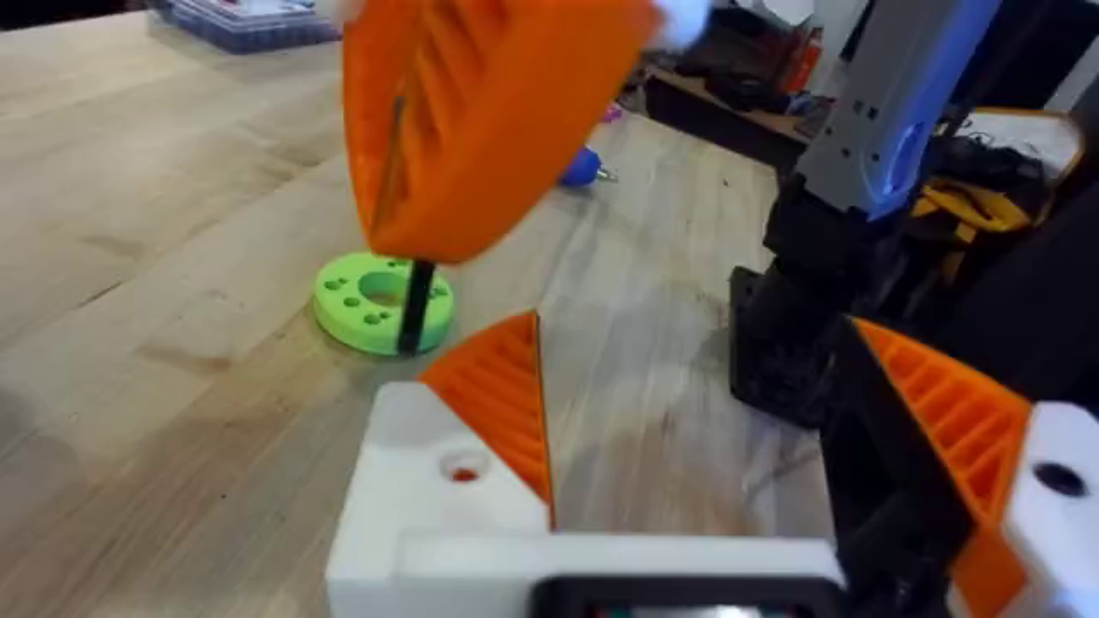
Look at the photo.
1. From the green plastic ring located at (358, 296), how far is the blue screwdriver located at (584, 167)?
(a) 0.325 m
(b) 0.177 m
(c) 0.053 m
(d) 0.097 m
a
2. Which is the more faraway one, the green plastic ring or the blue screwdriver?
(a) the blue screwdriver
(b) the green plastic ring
a
